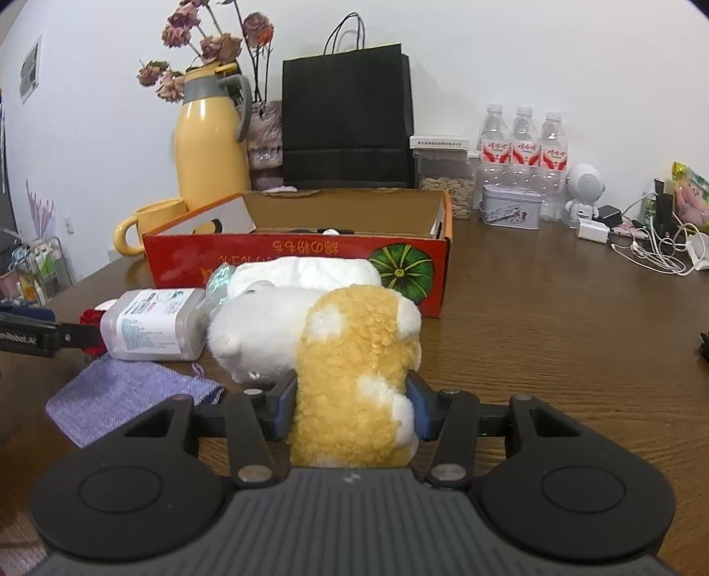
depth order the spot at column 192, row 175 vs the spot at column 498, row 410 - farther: spot at column 192, row 175
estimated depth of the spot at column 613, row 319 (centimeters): 25
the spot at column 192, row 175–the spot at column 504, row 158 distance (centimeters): 57
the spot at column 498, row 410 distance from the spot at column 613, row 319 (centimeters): 27
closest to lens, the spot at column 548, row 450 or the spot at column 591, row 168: spot at column 548, row 450
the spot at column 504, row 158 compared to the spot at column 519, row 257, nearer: spot at column 519, row 257
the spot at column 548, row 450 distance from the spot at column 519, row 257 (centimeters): 39
